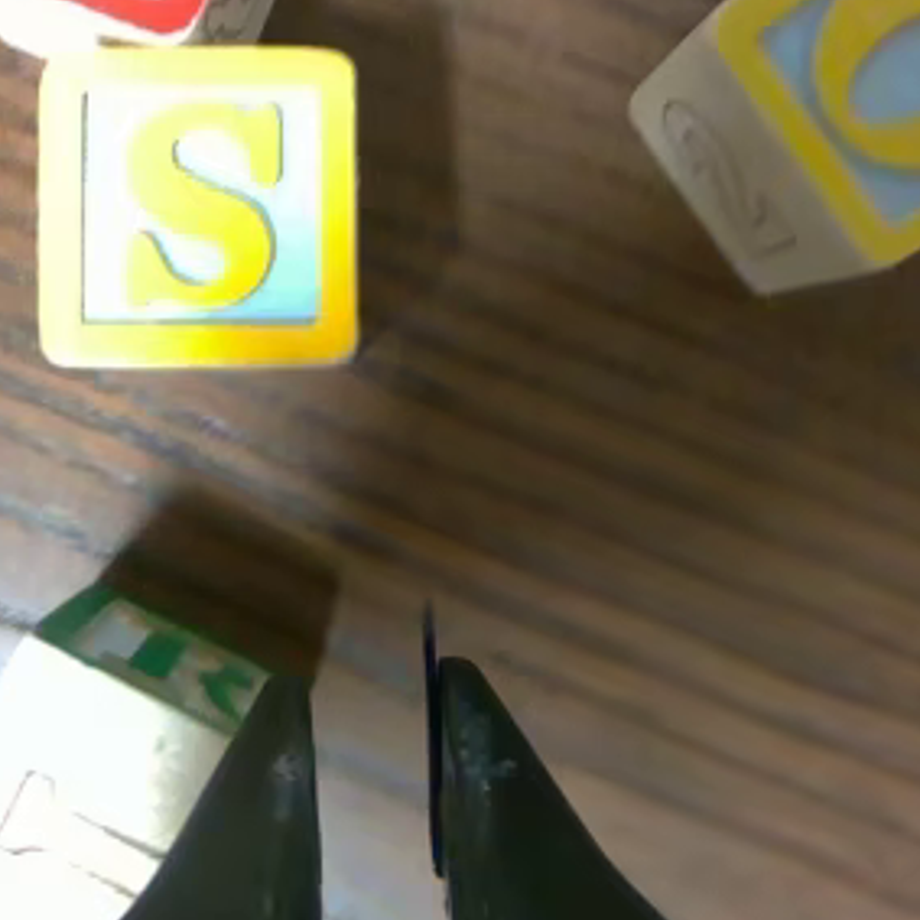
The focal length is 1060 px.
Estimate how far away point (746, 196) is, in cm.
11.4
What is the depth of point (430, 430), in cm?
12.9
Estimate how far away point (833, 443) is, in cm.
12.9
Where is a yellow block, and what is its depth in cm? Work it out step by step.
Location: (199, 134)
Edge pixels: (40, 206), (355, 206)
Size in pixels = 355 − 40 = 315 px
Physical size ≈ 3.0 cm
Distance = focal length × physical size ÷ size in pixels = 1060 × 3.0 ÷ 315 = 10.1 cm
